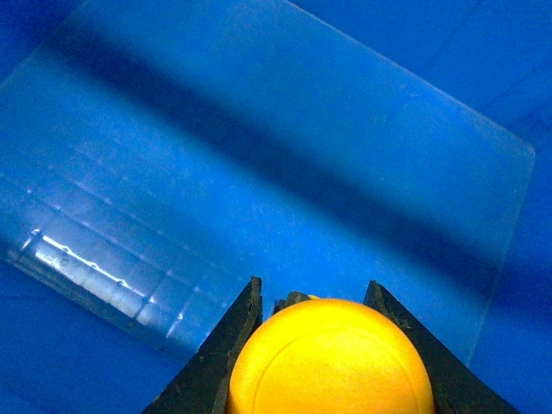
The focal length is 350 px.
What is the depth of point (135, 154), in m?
0.260
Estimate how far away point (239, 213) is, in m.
0.262
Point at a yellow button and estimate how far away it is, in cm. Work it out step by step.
Position in the image: (326, 355)
Endpoints: (239, 356), (418, 356)
Span in the image = 418 - 239 = 179 px
Real span ≈ 3.5 cm
Distance from the camera = focal length × real span / span in the image = 350 × 3.5 / 179 = 6.8 cm
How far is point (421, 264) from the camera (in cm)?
27.5
